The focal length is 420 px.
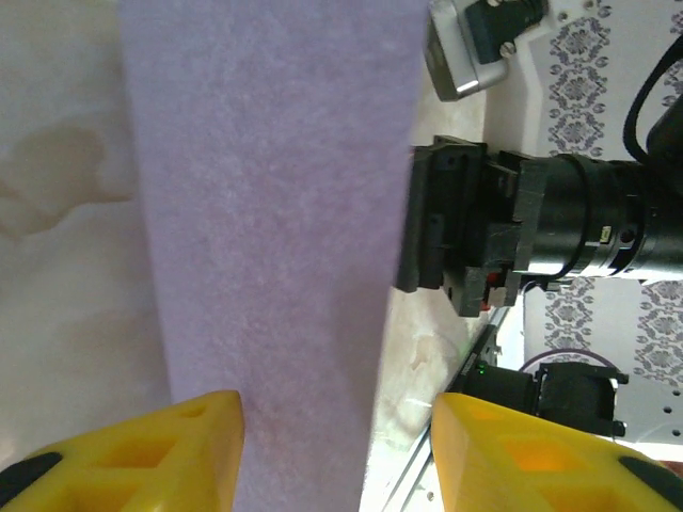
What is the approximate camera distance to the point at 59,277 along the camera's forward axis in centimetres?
12.5

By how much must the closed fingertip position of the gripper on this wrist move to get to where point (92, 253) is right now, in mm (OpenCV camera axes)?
(-78, -36, 39)

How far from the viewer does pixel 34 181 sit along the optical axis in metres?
0.118

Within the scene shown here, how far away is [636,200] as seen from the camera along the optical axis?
18.5 centimetres

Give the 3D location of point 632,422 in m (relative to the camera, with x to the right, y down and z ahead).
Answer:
(0.267, 0.146, 0.372)

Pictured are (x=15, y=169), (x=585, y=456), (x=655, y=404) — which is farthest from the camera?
(x=655, y=404)

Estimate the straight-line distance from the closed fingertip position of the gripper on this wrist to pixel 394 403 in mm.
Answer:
250

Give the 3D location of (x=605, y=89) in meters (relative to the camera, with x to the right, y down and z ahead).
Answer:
(0.371, -0.233, 0.568)

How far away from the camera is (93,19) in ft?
0.420

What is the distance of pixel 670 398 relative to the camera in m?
0.363

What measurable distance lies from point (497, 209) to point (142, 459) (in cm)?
14.7

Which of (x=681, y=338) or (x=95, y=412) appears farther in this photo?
(x=681, y=338)

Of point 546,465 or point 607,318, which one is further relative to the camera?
point 607,318

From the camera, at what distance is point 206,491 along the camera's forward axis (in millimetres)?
71

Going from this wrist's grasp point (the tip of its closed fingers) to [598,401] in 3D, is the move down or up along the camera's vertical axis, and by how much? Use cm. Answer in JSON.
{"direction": "down", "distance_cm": 9.7}

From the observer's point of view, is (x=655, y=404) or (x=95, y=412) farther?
(x=655, y=404)

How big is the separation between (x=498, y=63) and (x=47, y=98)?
16.4 cm

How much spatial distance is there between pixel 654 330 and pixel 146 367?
74.6cm

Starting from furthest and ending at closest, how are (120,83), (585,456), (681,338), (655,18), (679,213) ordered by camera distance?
(681,338)
(655,18)
(679,213)
(120,83)
(585,456)

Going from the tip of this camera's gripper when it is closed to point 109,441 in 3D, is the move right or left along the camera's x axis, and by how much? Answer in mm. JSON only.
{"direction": "left", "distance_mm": 38}

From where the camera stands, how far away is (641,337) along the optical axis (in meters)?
0.652

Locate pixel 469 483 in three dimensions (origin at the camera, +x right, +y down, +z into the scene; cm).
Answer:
(2.3, 3.9, 7.2)

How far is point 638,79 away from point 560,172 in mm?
509

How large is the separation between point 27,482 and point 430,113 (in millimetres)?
347

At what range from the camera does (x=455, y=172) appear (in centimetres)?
17.7

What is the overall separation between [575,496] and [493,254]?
0.369ft

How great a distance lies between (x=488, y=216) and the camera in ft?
0.549
